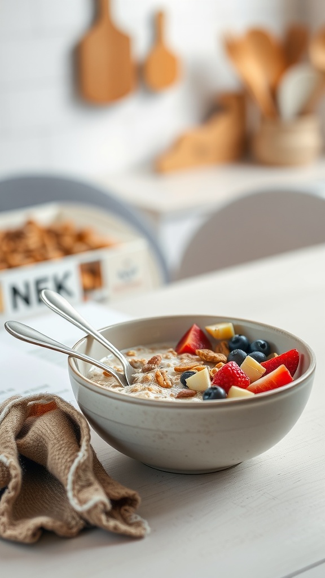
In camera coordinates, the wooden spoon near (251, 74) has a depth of 227 centimetres.
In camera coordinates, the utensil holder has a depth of 226 centimetres.
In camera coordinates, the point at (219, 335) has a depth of 119 centimetres.
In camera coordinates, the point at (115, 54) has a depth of 217 centimetres.
